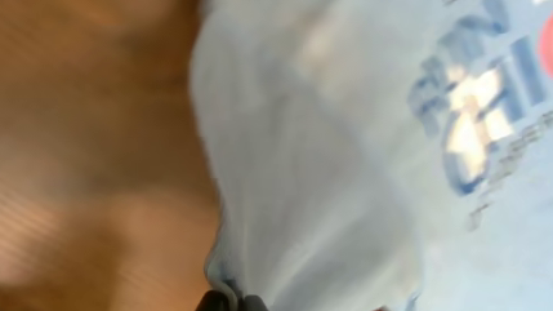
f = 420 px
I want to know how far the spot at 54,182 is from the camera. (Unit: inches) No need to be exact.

Approximately 10 in.

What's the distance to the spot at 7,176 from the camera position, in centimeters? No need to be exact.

Approximately 24 cm.

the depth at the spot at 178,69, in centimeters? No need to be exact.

Approximately 25 cm.

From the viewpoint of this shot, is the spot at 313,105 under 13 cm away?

No.

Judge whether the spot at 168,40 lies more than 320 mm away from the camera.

No.

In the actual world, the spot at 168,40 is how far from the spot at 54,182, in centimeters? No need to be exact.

Approximately 11 cm.

